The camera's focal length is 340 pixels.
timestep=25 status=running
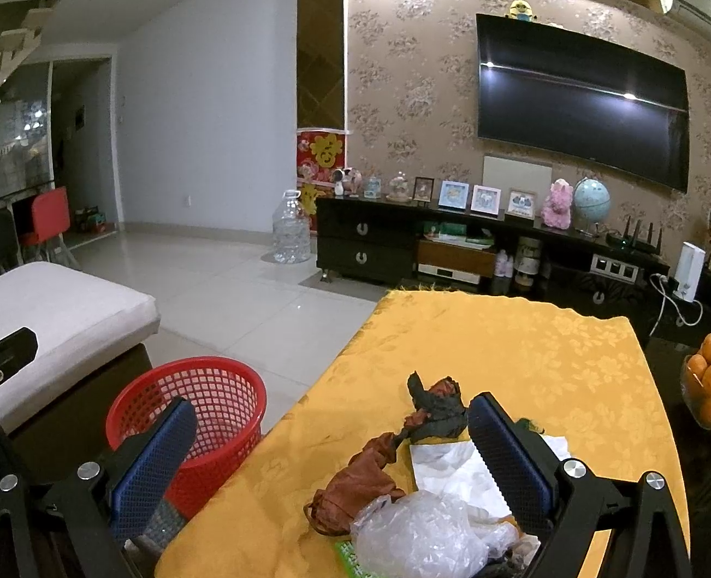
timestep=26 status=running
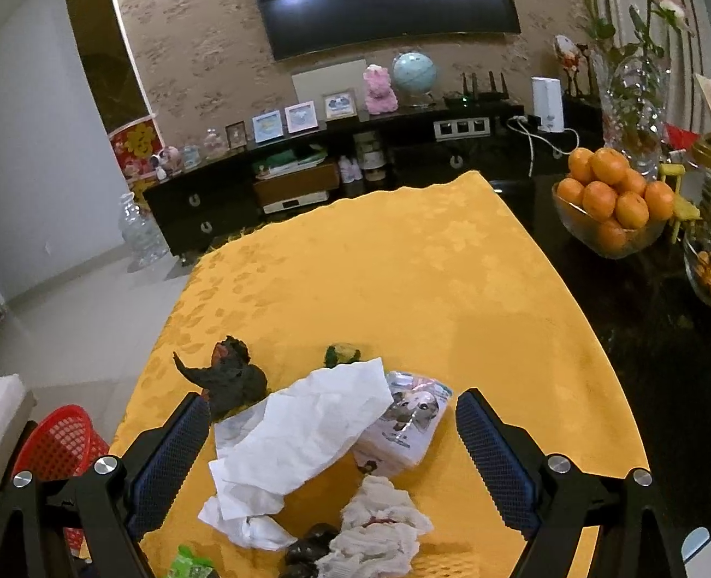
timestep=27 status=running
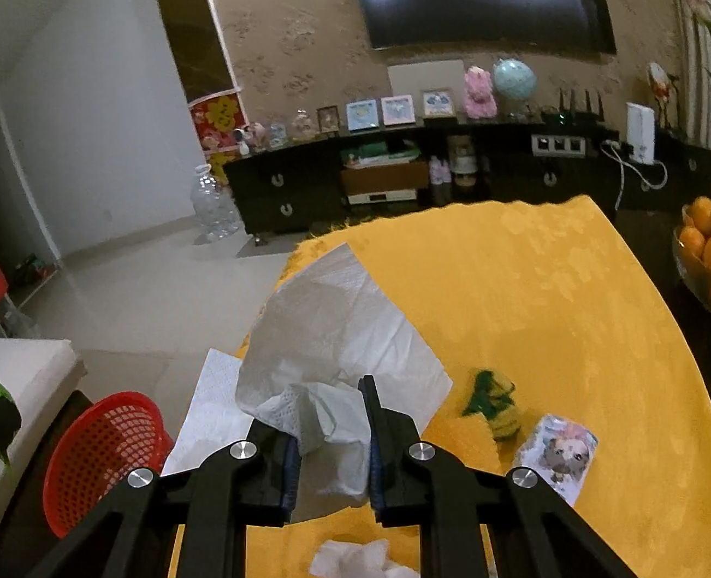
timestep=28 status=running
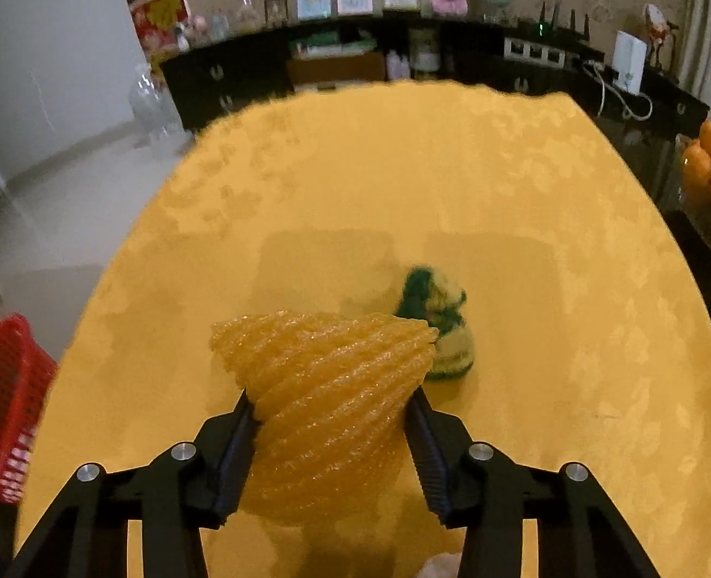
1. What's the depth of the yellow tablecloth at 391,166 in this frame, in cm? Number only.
29.2
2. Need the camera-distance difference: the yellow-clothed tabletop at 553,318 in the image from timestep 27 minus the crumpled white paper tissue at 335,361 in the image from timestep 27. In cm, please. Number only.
22.3
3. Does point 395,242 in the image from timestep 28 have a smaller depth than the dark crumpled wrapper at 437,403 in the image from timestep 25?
yes
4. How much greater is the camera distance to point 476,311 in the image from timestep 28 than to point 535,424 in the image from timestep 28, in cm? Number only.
4.5
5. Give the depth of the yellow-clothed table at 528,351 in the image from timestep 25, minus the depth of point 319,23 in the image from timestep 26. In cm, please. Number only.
-67.2
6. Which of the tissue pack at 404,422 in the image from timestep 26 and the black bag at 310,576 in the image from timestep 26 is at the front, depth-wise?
black bag
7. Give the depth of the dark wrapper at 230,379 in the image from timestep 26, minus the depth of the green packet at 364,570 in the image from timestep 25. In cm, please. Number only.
10.6
